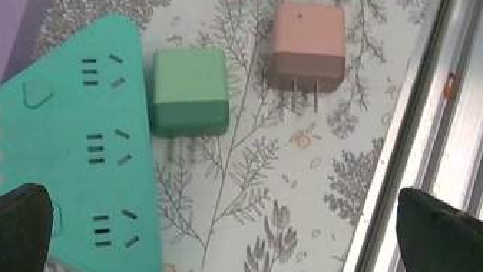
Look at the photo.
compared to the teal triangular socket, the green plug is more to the right in this shot.
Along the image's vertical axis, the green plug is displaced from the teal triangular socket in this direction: up.
